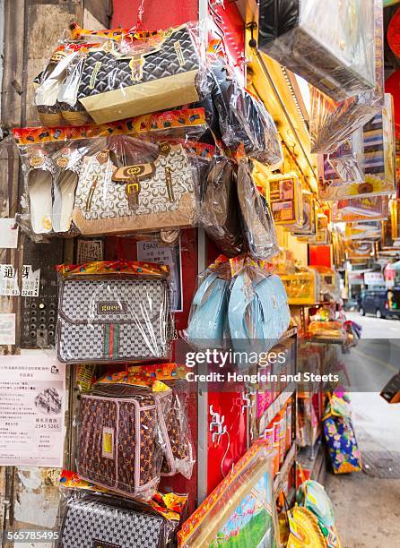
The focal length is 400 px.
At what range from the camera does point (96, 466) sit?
1.29 meters

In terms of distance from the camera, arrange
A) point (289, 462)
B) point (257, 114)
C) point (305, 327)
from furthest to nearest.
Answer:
point (305, 327) → point (289, 462) → point (257, 114)

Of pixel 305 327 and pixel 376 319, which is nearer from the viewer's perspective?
pixel 305 327

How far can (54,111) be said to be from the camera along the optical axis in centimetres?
127

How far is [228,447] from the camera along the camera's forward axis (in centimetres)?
166

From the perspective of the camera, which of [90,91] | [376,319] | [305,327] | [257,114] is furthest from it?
[376,319]

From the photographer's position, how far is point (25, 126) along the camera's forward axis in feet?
5.41

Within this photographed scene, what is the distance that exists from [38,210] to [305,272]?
315 centimetres

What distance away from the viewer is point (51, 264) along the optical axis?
1.60 m

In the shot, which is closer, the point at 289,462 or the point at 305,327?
the point at 289,462

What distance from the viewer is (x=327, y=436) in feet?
14.1

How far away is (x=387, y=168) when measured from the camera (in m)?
2.59

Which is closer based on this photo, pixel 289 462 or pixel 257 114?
pixel 257 114

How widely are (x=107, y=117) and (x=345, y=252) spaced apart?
8.24 metres

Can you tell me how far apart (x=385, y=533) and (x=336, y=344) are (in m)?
1.57

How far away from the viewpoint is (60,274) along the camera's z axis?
1396 mm

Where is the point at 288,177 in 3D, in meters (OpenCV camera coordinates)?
(0.70, -0.76, 3.18)

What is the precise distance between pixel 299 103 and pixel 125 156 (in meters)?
2.34

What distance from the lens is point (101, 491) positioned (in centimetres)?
134

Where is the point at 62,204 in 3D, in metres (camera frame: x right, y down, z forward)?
(-0.46, -0.23, 1.34)

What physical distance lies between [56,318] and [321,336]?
348 centimetres

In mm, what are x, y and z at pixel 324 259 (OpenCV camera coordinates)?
(1903, -227, 6168)

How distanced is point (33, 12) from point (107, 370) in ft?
4.93
